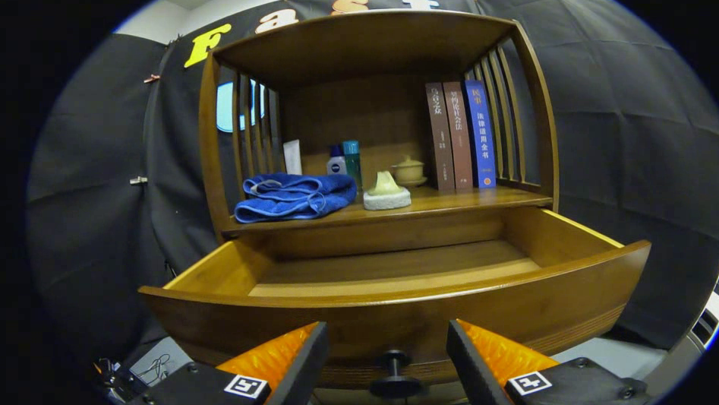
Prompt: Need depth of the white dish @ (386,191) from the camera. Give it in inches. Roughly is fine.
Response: around 15 inches

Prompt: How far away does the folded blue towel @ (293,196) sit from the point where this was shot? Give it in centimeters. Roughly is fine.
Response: around 39 centimeters

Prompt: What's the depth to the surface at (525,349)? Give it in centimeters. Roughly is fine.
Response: around 7 centimeters

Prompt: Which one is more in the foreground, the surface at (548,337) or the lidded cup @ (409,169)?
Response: the surface at (548,337)

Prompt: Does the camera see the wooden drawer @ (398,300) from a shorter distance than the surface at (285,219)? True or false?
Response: true

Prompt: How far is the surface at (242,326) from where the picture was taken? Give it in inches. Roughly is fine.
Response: around 6 inches

